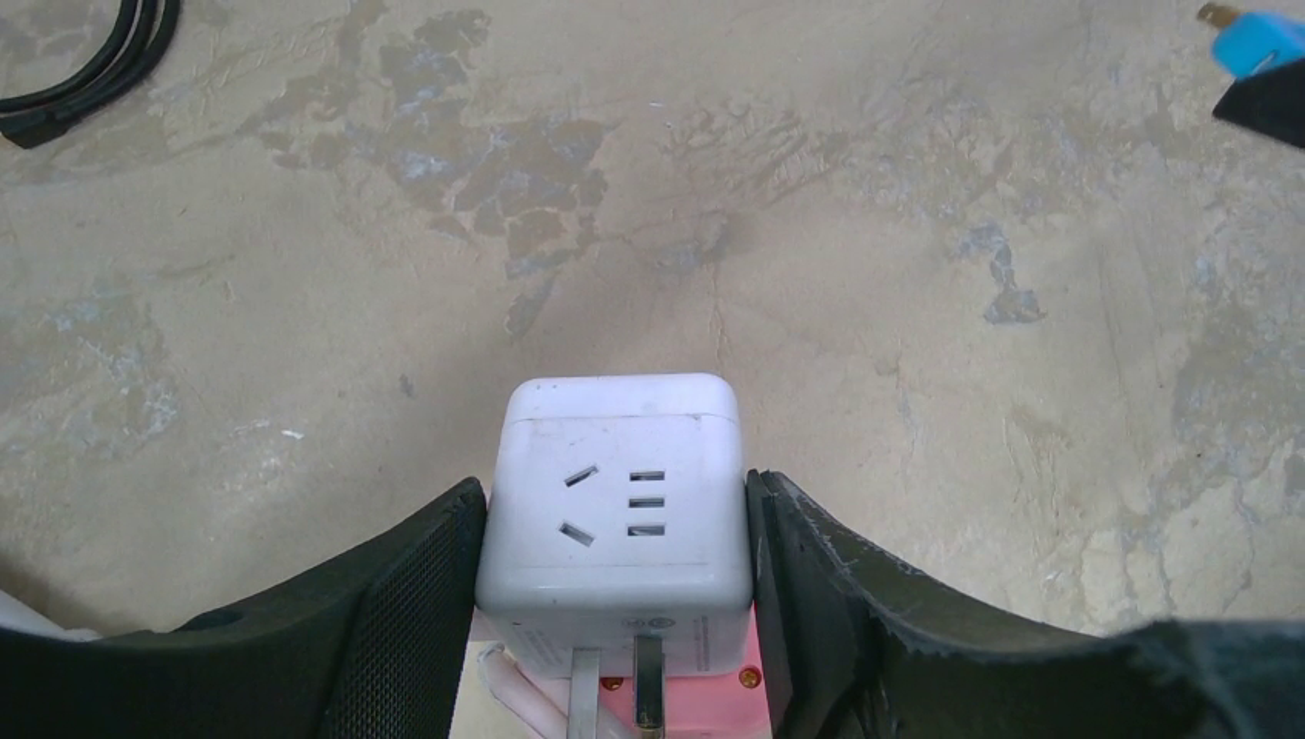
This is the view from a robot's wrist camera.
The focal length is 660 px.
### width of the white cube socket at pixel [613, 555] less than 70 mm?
Yes.

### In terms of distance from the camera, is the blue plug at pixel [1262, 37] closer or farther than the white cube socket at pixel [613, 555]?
Farther.

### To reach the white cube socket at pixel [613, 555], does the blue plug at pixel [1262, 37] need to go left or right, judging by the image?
Left.

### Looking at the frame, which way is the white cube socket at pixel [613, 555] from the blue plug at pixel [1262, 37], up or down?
Down.

